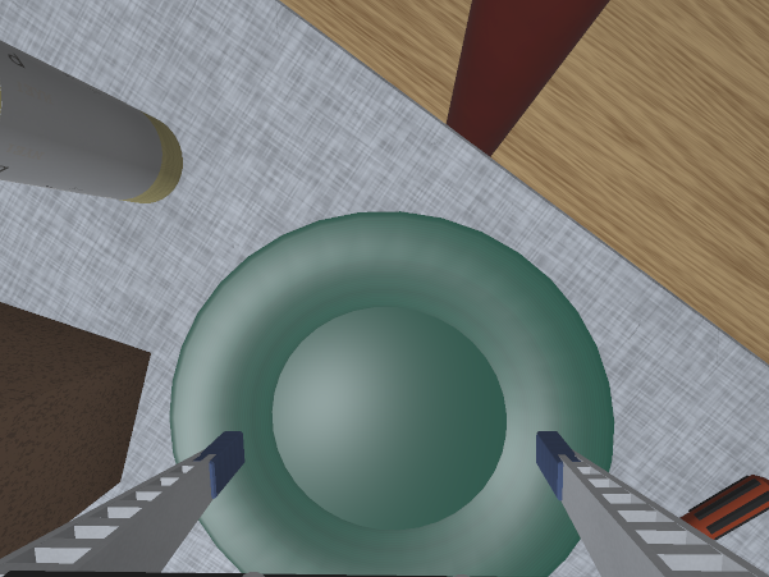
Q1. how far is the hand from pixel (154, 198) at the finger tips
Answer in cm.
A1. ~18.1 cm

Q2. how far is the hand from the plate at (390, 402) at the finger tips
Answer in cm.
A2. ~7.1 cm

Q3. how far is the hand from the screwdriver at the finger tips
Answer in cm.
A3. ~20.2 cm

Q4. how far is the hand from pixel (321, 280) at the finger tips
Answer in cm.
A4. ~9.2 cm

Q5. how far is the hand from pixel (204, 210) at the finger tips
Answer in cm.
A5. ~16.1 cm

